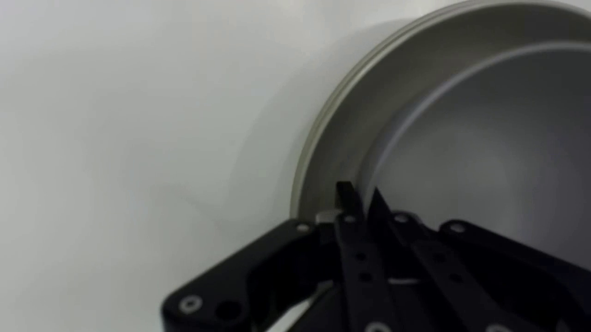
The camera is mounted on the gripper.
I'm trying to tell which is farther from the camera, the wider grey dish at [344, 133] or pixel [334, 75].
A. pixel [334, 75] B. the wider grey dish at [344, 133]

A

I'm trying to tell which is farther from the camera, pixel [380, 206] or pixel [317, 71].
A. pixel [380, 206] B. pixel [317, 71]

B

I'm trying to tell which is farther from the camera, pixel [541, 157] or pixel [360, 111].
A. pixel [541, 157] B. pixel [360, 111]

A

What's the camera depth reading for pixel [497, 124]?
A. 0.131 m B. 0.423 m C. 0.194 m D. 0.286 m

C

What is the Euclidean distance between the wider grey dish at [344, 133] and pixel [360, 111], in meters?

0.014 m.

Please tell me the depth of pixel [85, 136] as seen from the camera.
A. 1.225 m B. 0.198 m C. 0.667 m D. 0.364 m

B

